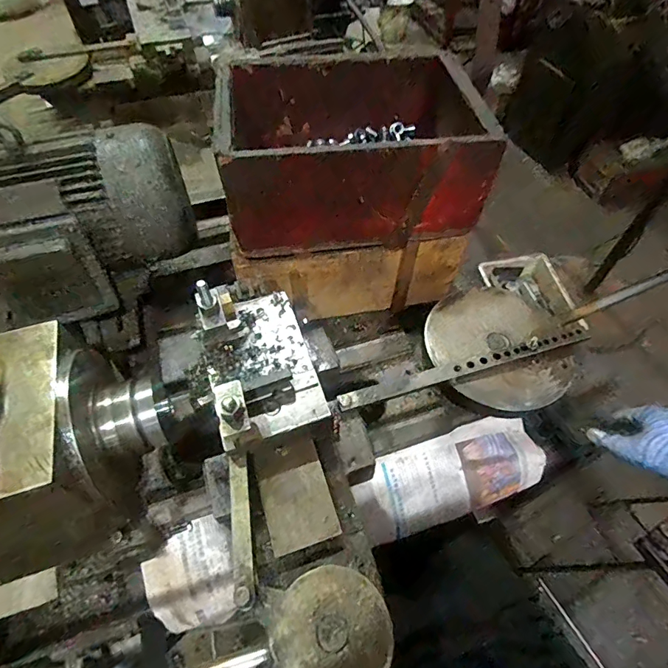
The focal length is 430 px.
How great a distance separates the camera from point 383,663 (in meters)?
0.350

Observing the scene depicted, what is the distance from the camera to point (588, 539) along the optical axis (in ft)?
3.864

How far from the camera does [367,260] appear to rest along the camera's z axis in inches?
25.77

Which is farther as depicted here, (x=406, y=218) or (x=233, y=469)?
(x=406, y=218)

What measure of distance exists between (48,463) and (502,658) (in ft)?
1.677

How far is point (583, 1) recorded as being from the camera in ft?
6.161

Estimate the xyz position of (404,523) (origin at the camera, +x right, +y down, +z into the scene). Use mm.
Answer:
(93, 252, 569)

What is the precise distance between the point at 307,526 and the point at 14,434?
262 millimetres

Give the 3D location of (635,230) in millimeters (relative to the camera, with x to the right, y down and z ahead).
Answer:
(1067, -366, 1517)

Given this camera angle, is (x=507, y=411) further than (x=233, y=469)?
Yes

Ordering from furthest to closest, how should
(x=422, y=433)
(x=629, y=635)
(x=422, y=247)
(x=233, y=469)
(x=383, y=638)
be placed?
(x=629, y=635) → (x=422, y=247) → (x=422, y=433) → (x=233, y=469) → (x=383, y=638)

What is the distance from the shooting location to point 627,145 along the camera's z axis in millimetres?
2073

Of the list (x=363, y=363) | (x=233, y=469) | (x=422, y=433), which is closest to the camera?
(x=233, y=469)

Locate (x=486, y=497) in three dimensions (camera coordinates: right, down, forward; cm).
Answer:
(21.3, 22.7, 59.8)

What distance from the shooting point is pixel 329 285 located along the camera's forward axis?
0.684 metres

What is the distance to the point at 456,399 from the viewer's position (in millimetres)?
543

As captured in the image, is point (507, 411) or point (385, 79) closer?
point (507, 411)

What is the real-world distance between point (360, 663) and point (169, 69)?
1.192 meters

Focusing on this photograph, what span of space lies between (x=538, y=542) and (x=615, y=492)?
0.252m

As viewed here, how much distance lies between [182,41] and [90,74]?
259mm

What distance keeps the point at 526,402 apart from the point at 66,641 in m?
0.633

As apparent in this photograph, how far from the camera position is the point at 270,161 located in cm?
50.3

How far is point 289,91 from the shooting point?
65.4 centimetres
